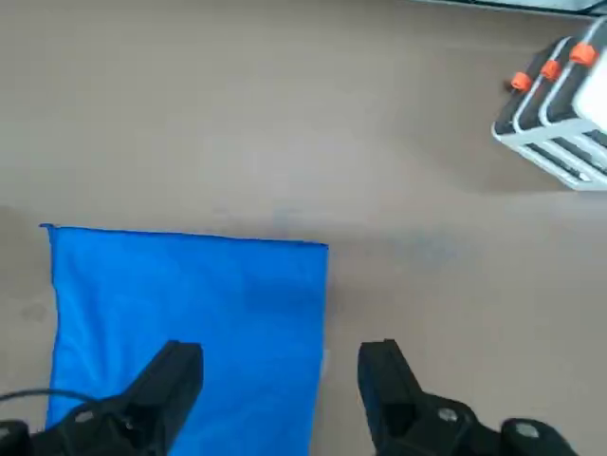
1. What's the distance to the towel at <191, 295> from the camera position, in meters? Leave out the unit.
0.506
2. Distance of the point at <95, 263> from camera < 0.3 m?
No.
